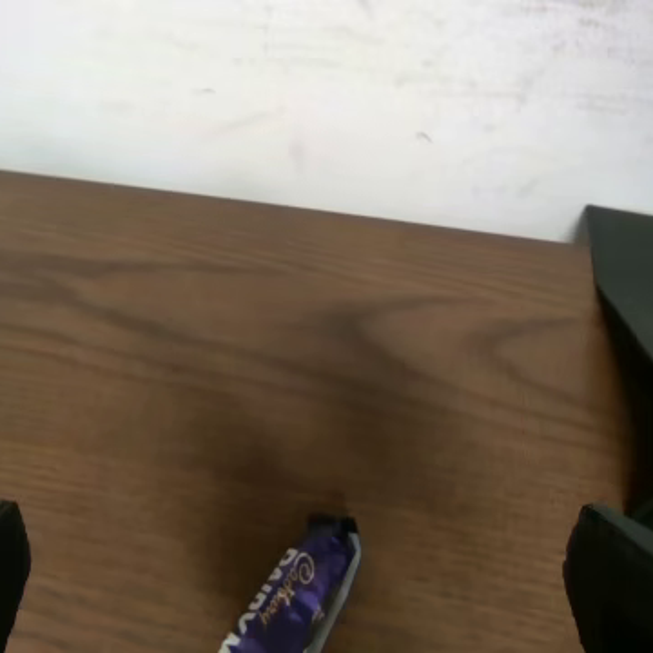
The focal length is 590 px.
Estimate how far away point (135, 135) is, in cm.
44.1
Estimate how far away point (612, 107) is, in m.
0.371
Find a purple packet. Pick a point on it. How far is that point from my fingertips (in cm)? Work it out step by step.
Where the fingertips would meet: pixel (286, 535), depth: about 9.5 cm
Purple packet: pixel (285, 623), depth: about 24.0 cm
Ahead = object depth - fingertip depth = 24.0 - 9.5 = 14.5 cm
Right of the fingertips: about -0.2 cm
Down from the fingertips: about 8.8 cm
Straight-line distance = sqrt(ahead^2 + right^2 + down^2) = sqrt(14.5^2 + (-0.2)^2 + 8.8^2) = 17.0 cm
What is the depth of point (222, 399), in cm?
33.1
